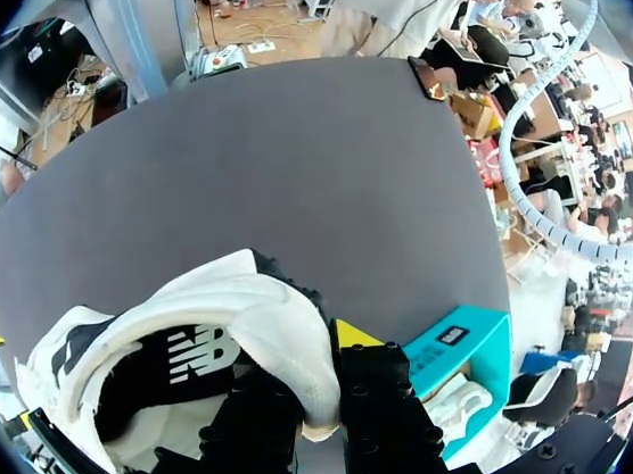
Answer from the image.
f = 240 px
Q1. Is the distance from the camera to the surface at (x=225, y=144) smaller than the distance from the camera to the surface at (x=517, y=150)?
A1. yes

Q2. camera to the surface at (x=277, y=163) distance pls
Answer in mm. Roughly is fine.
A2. Roughly 393 millimeters.

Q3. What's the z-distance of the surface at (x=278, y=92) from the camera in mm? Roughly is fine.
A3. Approximately 402 millimeters.

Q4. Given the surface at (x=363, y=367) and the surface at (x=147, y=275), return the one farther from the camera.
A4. The farther one is the surface at (x=147, y=275).

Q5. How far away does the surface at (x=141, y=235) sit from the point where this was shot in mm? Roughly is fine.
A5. The camera is 323 millimeters from the surface at (x=141, y=235).

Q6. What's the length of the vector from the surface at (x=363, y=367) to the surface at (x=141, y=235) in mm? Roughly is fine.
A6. Close to 394 millimeters.

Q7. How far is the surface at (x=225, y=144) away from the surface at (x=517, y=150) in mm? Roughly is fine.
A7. That's roughly 2551 millimeters.

